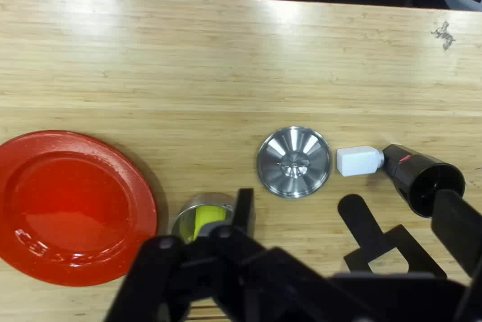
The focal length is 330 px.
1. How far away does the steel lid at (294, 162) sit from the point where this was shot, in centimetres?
51.8 centimetres
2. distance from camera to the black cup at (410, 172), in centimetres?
43.7 centimetres
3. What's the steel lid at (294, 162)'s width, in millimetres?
118 millimetres
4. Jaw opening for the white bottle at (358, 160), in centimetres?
4.2 centimetres
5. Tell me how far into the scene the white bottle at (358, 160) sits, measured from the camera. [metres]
0.499 metres
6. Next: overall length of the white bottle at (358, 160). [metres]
0.072 metres
